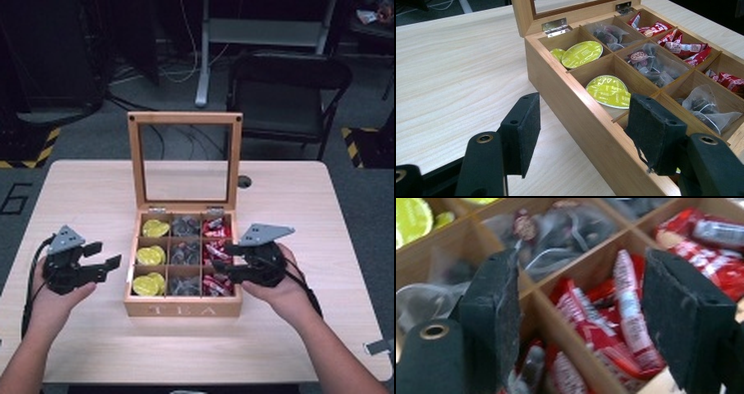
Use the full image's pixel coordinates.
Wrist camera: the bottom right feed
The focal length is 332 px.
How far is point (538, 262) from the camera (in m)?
0.195
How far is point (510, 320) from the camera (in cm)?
8.1
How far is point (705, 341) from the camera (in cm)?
6.8
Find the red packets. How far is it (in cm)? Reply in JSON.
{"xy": [626, 299], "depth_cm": 16.4}
